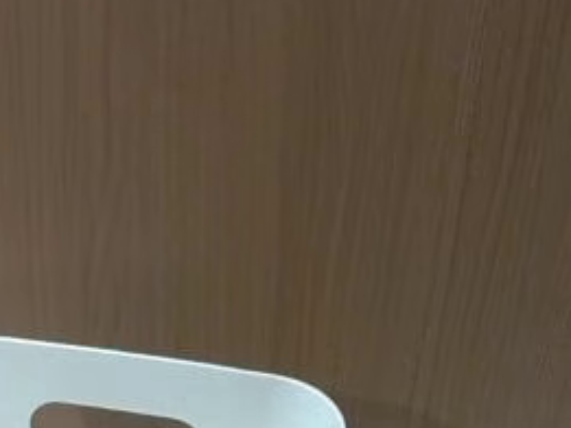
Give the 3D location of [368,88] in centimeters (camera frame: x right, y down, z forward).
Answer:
(3.4, -5.3, 38.5)

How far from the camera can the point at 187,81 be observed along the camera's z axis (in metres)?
0.38

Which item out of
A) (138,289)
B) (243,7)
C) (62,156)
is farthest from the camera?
(138,289)

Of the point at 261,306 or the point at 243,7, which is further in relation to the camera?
the point at 261,306

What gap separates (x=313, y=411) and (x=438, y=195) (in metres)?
0.12

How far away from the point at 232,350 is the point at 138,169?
0.11 meters

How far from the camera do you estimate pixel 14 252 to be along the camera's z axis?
0.42 m

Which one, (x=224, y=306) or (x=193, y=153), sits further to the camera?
(x=224, y=306)

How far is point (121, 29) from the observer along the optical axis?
0.37 m

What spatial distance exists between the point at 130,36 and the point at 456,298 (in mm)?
198

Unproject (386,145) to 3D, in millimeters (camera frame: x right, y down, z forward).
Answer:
(43, -30, 396)

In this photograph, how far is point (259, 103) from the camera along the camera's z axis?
38.7cm

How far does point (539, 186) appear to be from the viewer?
406 millimetres

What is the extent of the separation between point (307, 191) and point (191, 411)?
0.377ft

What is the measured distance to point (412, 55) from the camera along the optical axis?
0.38 meters

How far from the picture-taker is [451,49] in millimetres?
378

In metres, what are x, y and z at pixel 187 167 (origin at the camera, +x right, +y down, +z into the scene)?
(-0.046, -0.022, 0.400)

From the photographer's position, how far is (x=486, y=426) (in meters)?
0.46

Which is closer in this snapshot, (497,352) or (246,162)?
(246,162)

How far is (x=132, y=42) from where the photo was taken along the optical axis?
37.4 centimetres

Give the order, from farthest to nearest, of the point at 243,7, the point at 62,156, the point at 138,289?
the point at 138,289, the point at 62,156, the point at 243,7

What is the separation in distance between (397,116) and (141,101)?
112 millimetres

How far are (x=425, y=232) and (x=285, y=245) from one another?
0.07 meters
